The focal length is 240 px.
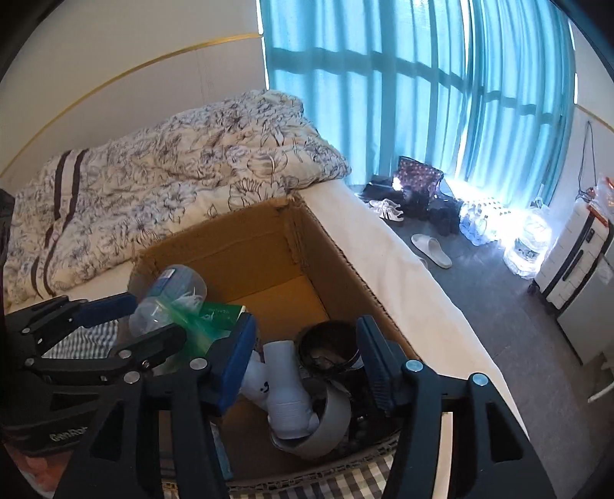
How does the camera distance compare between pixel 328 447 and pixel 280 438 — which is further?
pixel 280 438

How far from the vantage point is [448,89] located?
1184 mm

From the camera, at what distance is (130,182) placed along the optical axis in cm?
60.0

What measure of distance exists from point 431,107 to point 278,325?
1802 millimetres

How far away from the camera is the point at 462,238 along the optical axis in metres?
1.319

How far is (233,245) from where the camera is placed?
29.2 centimetres

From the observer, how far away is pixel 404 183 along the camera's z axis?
1.607 metres

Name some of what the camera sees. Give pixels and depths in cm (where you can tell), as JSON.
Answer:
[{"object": "black ring", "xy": [330, 346]}, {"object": "green packet", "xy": [192, 326]}, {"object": "open cardboard box", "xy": [215, 234], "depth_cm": 27.3}, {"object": "grey tape roll", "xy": [330, 422]}]

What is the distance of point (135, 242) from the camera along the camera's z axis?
0.442m

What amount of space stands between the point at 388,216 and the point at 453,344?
4.091 feet

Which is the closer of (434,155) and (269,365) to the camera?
(269,365)

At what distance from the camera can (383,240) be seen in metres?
0.426

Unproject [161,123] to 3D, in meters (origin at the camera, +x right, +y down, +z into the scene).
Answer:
(-0.537, -0.496, 0.649)

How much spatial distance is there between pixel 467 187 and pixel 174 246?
2.133 m

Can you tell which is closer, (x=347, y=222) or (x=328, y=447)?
(x=328, y=447)

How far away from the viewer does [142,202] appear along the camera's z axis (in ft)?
1.685

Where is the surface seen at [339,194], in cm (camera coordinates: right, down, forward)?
(7.7, -15.3, 55.5)

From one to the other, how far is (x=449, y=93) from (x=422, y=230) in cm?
111.8
